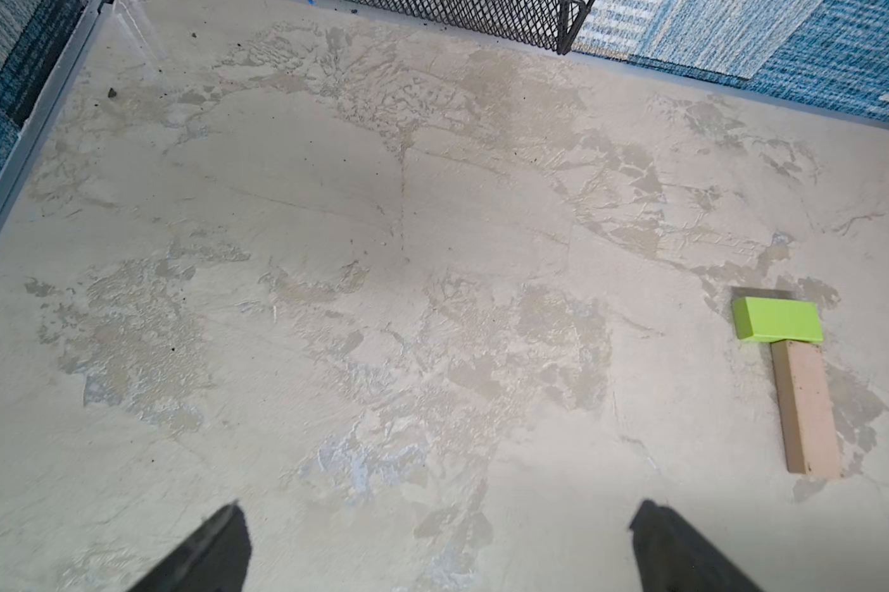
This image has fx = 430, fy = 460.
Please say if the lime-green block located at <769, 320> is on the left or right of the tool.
Hmm, right.
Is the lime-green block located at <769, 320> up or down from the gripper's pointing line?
It's down.
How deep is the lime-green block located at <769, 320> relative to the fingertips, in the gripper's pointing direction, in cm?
The lime-green block located at <769, 320>: 22 cm.
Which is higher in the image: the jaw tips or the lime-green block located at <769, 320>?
In the image, the lime-green block located at <769, 320> appears higher than the jaw tips.
